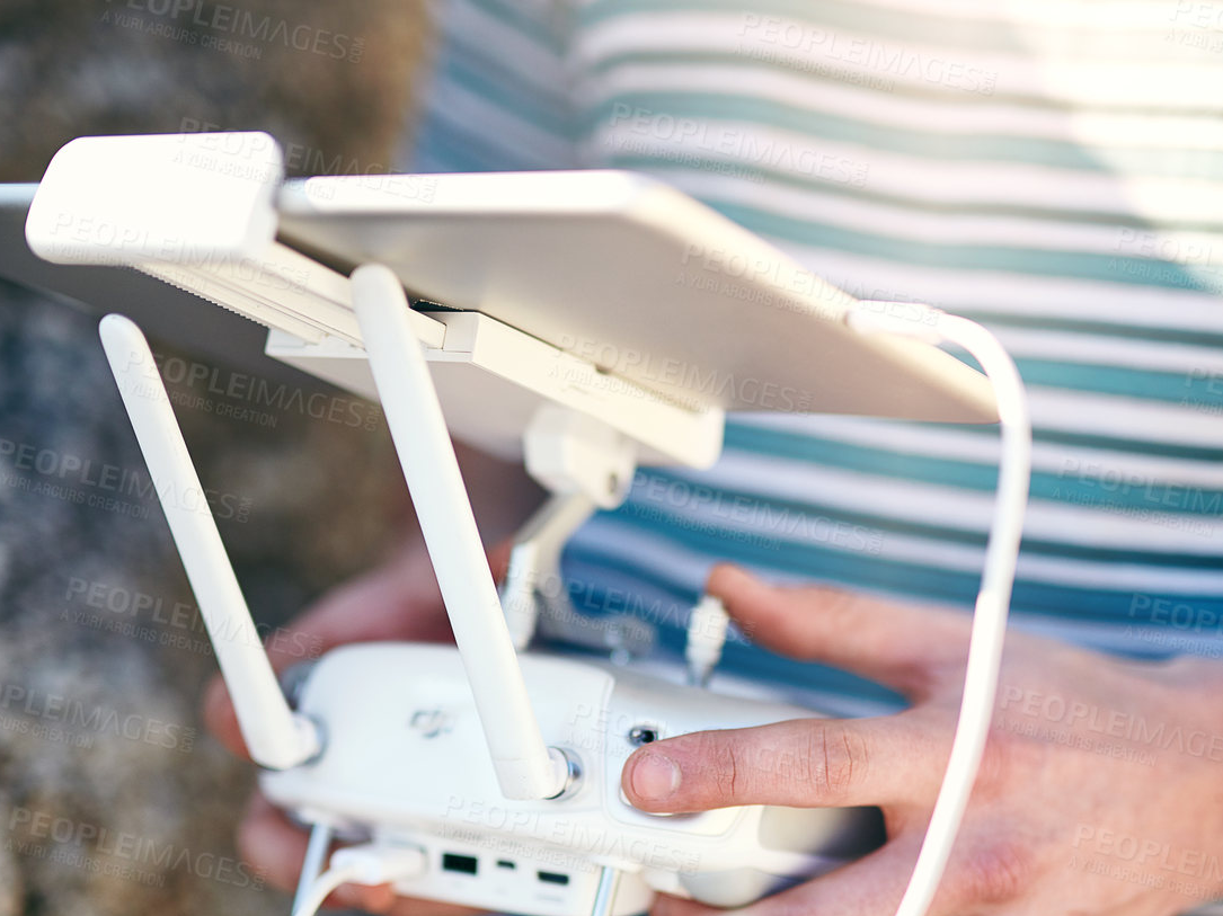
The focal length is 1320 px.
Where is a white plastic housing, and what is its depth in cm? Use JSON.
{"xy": [567, 836], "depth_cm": 26.8}
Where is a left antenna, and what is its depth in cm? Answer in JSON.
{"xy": [206, 556], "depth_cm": 28.3}
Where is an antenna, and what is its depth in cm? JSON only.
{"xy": [453, 537], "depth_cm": 24.7}
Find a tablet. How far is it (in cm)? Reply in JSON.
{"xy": [528, 279], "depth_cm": 22.7}
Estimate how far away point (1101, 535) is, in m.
0.363
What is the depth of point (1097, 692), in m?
0.303
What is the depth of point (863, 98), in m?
0.383
